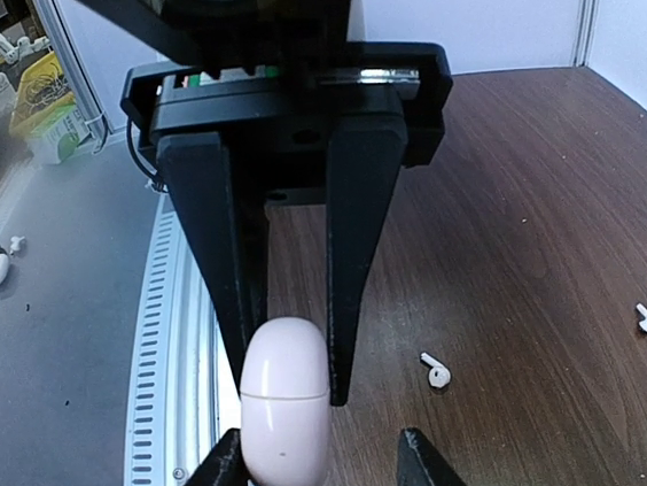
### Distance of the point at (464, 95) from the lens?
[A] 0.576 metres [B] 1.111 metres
[A]

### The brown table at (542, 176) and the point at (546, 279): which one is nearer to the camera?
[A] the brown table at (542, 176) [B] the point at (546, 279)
[B]

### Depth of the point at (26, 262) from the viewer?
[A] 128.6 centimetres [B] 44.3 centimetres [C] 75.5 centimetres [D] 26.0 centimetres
[B]

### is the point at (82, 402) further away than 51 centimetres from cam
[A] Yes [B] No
[B]

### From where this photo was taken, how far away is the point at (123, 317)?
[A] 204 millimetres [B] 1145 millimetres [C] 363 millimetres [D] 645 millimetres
[C]

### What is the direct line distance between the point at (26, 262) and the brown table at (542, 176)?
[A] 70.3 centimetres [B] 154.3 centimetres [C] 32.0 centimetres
[A]

